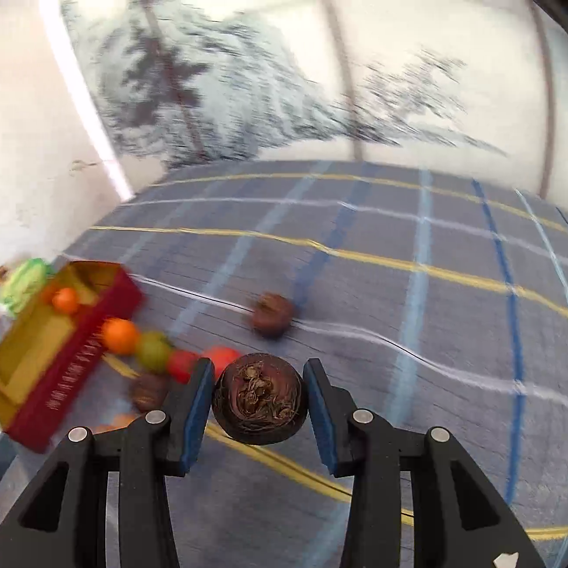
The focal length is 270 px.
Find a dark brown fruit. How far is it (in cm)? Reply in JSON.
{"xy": [273, 312], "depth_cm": 21.1}
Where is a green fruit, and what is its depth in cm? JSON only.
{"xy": [154, 350], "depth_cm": 20.3}
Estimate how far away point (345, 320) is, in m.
0.20
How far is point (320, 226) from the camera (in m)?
0.33
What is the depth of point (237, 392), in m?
0.10
